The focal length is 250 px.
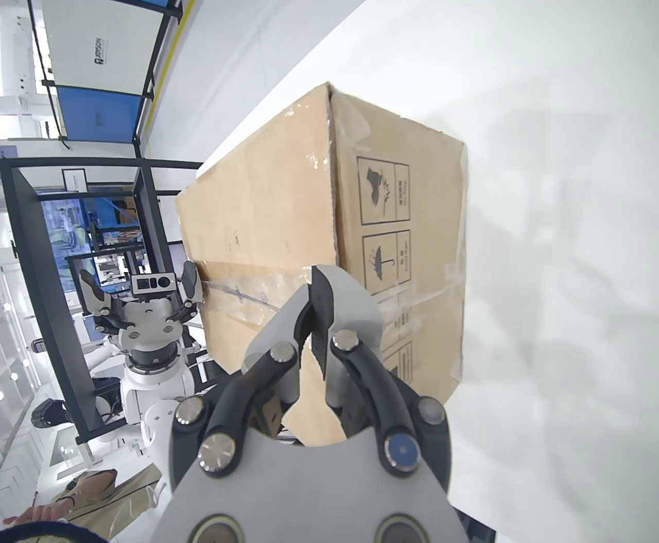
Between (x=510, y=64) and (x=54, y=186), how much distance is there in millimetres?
4172

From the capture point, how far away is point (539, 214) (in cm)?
18.4

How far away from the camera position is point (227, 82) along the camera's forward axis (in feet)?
5.263

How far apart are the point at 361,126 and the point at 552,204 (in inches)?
6.45

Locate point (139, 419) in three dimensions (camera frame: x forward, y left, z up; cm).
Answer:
(36.3, 27.6, -22.4)

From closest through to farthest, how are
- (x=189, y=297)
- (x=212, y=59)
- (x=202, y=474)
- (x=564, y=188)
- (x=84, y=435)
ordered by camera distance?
1. (x=202, y=474)
2. (x=564, y=188)
3. (x=189, y=297)
4. (x=84, y=435)
5. (x=212, y=59)

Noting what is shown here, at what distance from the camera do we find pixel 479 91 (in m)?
0.192

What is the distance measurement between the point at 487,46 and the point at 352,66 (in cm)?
14.5

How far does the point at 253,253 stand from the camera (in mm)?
201

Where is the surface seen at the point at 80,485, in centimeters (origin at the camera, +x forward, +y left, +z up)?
(67.4, 73.0, -64.6)

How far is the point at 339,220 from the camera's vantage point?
5.00 inches

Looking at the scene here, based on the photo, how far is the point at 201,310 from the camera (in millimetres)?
375

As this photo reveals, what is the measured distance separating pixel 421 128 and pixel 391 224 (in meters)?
0.071

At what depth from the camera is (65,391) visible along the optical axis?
62.5 cm

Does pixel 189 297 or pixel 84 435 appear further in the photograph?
pixel 84 435

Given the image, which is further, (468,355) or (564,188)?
(468,355)

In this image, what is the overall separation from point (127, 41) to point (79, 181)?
1.612 metres

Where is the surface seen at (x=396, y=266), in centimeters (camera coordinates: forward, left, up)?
(15.7, -4.7, 0.2)

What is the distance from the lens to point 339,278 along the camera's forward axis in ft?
0.335

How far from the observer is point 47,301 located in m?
0.642

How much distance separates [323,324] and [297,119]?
0.105m

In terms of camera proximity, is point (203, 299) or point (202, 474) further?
point (203, 299)

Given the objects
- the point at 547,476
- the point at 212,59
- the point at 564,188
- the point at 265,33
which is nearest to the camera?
the point at 564,188
